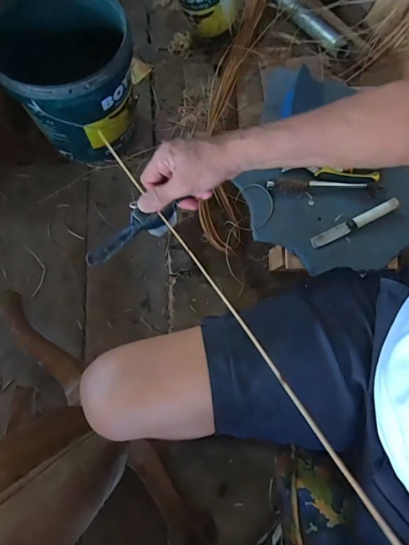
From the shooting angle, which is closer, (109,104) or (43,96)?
(43,96)

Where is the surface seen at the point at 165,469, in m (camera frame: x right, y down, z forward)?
(-0.074, 0.375, 0.695)

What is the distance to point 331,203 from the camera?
0.735 m

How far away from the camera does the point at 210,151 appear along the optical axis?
393mm

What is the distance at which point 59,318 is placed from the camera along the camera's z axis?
0.847 meters

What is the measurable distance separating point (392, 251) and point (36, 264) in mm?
833

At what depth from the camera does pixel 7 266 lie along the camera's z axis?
0.876m

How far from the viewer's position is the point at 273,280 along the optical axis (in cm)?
89.0

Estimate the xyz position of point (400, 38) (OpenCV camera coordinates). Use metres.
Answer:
(0.444, -0.532, 0.789)

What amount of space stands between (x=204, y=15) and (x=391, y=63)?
0.534m

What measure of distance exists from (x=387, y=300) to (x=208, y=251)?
531mm

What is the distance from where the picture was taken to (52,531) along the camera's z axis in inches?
15.97

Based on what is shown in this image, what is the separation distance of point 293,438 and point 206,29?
3.688 feet

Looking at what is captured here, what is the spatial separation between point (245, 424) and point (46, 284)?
63.4cm

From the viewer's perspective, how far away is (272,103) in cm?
77.9

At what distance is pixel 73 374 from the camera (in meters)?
0.766

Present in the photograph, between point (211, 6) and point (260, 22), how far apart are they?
21.4cm

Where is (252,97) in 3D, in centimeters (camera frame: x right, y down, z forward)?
(13.8, -50.1, 99.6)

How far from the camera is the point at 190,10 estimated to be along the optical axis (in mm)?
983

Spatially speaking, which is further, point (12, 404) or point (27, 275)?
point (27, 275)

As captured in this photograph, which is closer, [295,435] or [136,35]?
[295,435]

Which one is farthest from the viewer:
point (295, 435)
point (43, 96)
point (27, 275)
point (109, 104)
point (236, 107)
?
point (236, 107)

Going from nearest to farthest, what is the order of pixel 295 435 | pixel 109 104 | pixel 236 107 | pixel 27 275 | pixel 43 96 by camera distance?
pixel 295 435 < pixel 43 96 < pixel 109 104 < pixel 27 275 < pixel 236 107
